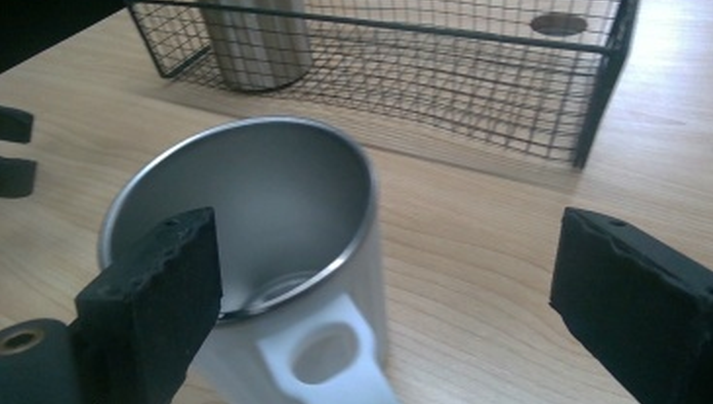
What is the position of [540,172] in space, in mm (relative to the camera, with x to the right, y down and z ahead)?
(114, -18, 265)

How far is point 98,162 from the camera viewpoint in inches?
13.02

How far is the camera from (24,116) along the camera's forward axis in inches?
12.01

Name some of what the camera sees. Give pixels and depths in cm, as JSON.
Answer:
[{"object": "mug", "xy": [268, 264], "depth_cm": 21.0}]

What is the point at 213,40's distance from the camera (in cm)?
35.3

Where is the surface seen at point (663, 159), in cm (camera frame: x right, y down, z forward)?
(18.7, -2.6, 26.1)

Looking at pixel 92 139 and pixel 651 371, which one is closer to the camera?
pixel 651 371

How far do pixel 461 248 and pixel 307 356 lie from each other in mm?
139

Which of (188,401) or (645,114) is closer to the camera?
(188,401)

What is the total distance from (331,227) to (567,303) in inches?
4.53

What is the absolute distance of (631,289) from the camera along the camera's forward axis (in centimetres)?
7.1

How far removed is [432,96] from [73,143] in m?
0.304

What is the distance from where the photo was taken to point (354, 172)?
5.93 inches

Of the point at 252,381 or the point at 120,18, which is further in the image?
the point at 120,18

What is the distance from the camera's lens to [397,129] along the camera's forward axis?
31.3cm

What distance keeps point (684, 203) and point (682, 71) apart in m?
0.147

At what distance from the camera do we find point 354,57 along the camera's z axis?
397mm

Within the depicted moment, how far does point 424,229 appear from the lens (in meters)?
0.245
